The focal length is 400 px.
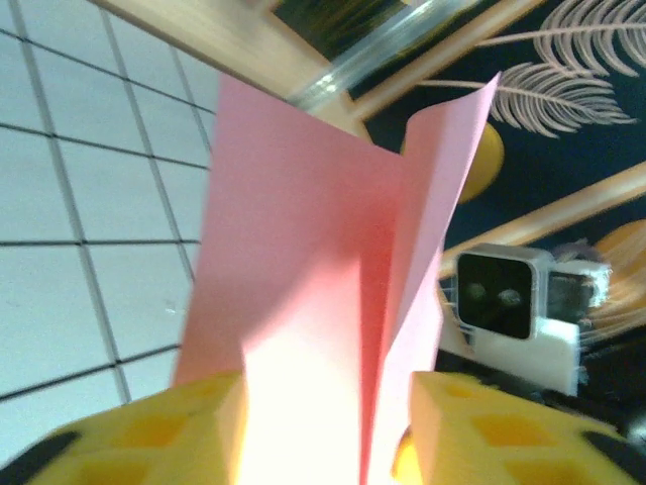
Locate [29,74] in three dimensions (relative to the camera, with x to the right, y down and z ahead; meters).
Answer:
(-0.253, -0.148, 0.343)

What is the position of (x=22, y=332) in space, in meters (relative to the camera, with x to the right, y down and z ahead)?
(-0.194, 0.057, 0.256)

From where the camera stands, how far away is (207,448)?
69 millimetres

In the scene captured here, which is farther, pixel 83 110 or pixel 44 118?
pixel 83 110

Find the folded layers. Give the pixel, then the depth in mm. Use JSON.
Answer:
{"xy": [303, 253], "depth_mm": 111}

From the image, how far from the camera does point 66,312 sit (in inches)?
11.17

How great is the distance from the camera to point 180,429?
66 mm

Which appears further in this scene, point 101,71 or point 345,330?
point 101,71

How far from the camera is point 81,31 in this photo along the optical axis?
1.361ft

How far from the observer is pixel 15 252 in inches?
10.76

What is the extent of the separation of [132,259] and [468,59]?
66.6 centimetres

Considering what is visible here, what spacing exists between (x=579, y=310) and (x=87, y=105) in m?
0.430

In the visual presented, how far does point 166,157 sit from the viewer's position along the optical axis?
0.441m

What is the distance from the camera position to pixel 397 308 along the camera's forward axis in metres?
0.106

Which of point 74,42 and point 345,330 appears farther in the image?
point 74,42

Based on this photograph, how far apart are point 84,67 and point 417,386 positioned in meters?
0.454

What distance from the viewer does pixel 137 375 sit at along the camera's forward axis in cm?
30.8

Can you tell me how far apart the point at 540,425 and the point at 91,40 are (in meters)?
0.516
